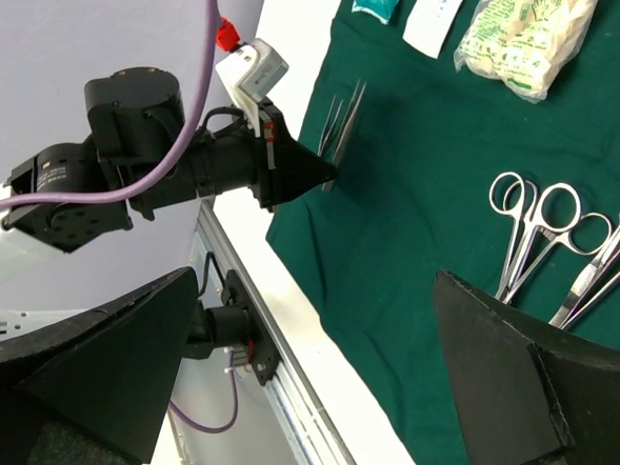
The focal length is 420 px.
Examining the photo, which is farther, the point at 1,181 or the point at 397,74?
the point at 1,181

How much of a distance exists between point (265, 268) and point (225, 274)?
0.145 metres

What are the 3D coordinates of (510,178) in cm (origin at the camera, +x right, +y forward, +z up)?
(14.8, 29.8, 4.0)

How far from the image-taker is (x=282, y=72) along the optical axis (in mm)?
346

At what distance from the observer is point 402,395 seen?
1.282 ft

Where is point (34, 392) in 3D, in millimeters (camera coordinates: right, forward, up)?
(-47, 72, -27)

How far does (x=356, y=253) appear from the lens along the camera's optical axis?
0.448m

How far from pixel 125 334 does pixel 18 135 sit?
0.689m

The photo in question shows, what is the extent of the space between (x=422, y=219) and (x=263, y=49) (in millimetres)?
198

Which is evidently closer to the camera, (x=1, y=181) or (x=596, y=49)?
(x=596, y=49)

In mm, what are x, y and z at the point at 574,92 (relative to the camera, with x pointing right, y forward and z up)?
(173, 260, 92)

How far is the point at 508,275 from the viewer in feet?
0.969

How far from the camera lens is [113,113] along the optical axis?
0.985 ft

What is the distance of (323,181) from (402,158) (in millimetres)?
100

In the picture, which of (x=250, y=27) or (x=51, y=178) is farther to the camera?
(x=250, y=27)

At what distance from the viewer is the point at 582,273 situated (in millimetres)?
254

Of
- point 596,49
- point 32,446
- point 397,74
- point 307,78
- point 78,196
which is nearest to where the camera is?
point 32,446

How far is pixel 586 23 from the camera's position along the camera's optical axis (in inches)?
9.76

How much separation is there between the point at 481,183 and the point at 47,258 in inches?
14.55

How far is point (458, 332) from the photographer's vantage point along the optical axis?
119mm

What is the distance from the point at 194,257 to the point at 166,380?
0.792m

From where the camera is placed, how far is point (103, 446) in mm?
93

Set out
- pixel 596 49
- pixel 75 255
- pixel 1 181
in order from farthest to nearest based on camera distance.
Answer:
1. pixel 75 255
2. pixel 1 181
3. pixel 596 49
